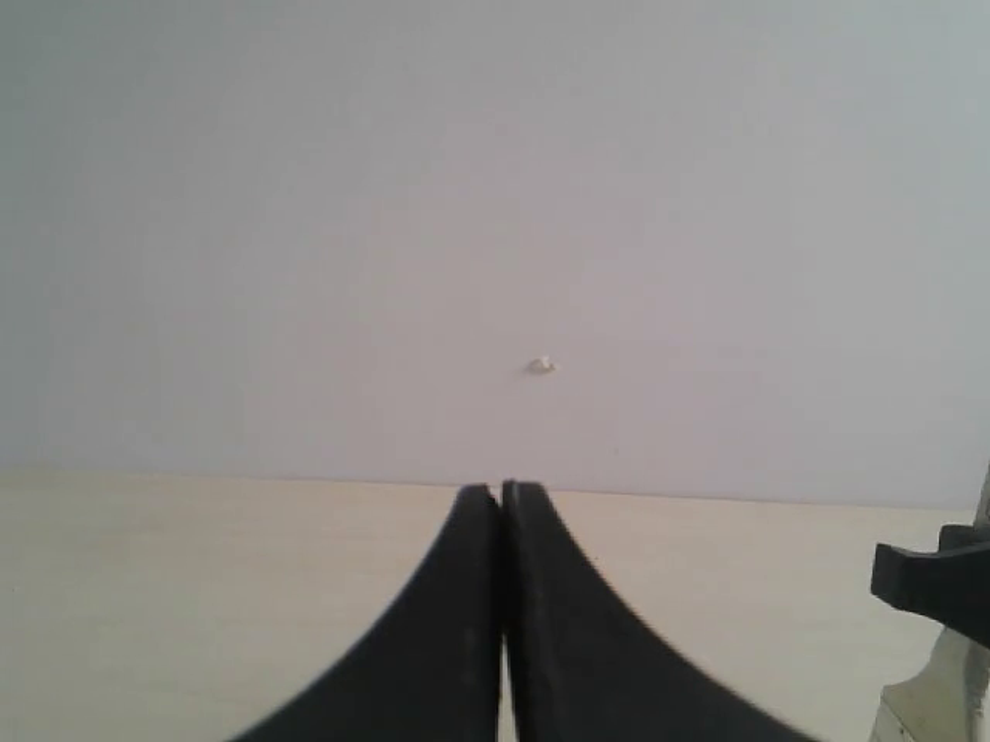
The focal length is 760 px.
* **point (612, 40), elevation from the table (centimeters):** 40
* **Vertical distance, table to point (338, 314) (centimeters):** 16
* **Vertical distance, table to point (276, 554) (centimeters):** 0
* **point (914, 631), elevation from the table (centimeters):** 0
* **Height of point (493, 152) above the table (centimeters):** 31
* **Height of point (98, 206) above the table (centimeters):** 24
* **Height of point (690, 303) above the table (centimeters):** 20
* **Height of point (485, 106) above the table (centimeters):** 34
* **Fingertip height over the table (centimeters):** 26
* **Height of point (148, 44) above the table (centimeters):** 36
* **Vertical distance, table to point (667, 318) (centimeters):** 18
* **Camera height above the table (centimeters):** 32
